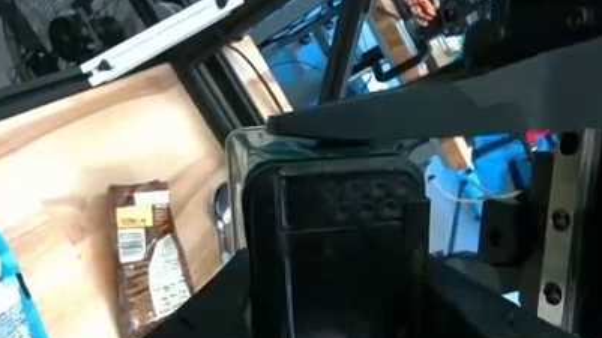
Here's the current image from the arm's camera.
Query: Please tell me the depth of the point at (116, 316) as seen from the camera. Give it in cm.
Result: 34.0 cm
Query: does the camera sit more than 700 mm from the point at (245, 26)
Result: no
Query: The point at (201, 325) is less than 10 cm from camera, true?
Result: yes
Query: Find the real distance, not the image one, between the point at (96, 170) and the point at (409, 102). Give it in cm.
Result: 32.9 cm
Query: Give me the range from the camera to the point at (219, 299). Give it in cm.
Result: 7.9 cm
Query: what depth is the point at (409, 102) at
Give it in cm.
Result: 10.1 cm
